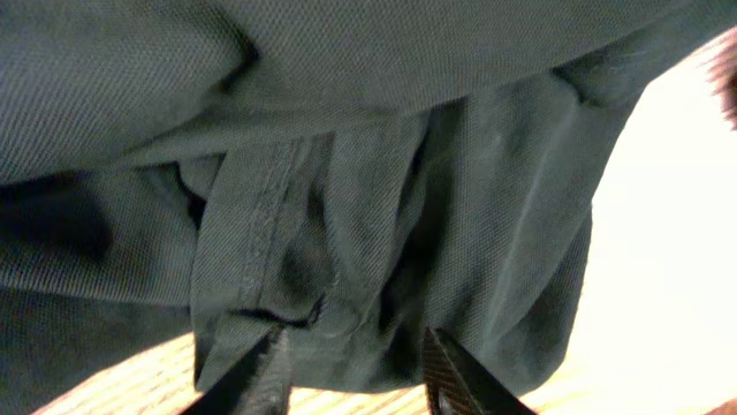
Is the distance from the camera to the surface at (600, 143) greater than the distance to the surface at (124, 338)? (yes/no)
yes
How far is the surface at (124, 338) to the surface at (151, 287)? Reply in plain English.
That's roughly 23 mm.
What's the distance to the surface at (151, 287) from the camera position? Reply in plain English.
Its depth is about 101 mm.
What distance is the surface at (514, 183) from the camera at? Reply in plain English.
113 mm from the camera.
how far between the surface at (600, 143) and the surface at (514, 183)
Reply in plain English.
It comes to 44 mm.
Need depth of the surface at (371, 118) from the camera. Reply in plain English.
The depth is 97 mm.
